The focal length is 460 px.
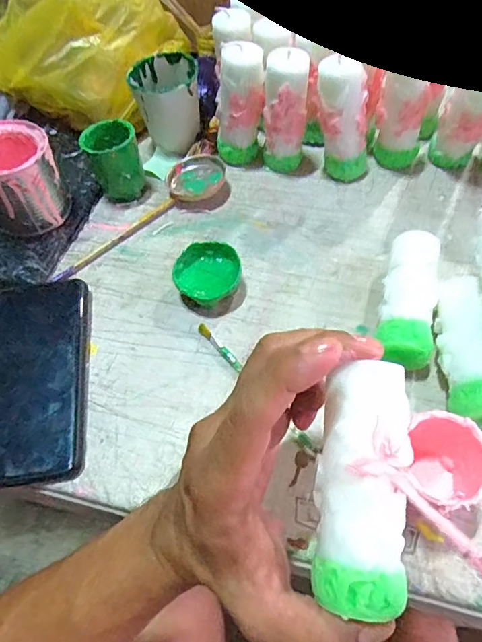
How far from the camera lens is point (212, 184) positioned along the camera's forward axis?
0.447 meters

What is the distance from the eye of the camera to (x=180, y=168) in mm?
459

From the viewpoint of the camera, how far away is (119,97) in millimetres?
472

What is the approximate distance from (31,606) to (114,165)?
33.5 cm

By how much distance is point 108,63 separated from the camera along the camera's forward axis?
18.21 inches

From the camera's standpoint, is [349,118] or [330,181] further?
[330,181]

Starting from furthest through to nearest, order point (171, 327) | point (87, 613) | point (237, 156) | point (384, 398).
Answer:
point (237, 156) → point (171, 327) → point (87, 613) → point (384, 398)

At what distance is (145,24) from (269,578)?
0.512 m

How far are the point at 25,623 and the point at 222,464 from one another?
0.174 meters

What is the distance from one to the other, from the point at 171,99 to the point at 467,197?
0.968 feet

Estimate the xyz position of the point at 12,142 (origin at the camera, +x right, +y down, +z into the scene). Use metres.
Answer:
(-0.197, -0.154, 0.400)

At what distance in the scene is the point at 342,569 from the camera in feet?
0.625

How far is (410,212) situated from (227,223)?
171 millimetres

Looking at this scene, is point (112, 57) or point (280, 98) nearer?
point (280, 98)

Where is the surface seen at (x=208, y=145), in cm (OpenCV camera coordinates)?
(-3.3, -18.0, 47.6)

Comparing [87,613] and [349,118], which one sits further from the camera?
[349,118]

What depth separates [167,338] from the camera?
0.370 meters

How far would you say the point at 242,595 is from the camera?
8.20 inches

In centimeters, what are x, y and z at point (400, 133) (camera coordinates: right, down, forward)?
(14.7, -17.3, 42.9)

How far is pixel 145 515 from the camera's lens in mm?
271

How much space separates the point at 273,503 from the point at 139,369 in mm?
141

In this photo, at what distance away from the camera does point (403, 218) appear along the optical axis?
431mm

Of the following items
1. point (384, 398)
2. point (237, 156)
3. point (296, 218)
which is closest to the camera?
point (384, 398)
